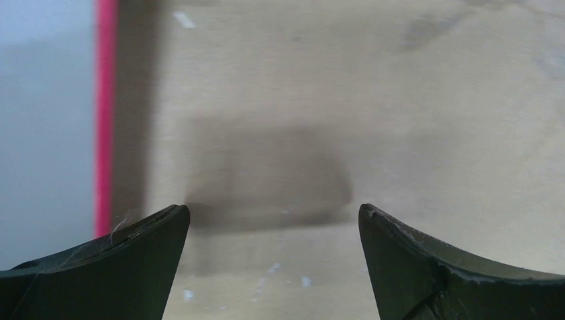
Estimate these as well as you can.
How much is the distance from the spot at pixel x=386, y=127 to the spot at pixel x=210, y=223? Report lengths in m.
Best guess: 0.109 m.

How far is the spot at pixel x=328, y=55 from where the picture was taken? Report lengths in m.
Approximately 0.140 m.

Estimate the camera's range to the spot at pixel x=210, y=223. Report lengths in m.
It's about 0.159 m away.

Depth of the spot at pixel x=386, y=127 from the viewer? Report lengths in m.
Somewhere near 0.151 m.

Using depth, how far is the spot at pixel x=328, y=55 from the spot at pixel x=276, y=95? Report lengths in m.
0.032 m

